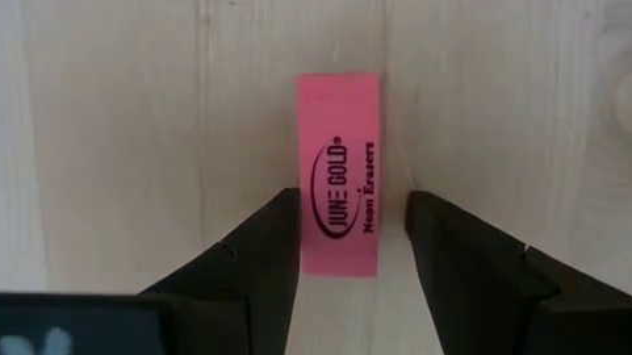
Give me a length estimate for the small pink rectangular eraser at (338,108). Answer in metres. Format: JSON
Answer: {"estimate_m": 0.044}
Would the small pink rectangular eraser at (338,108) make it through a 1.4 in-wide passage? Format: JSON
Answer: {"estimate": true}
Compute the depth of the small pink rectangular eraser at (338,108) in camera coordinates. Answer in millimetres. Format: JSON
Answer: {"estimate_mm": 92}
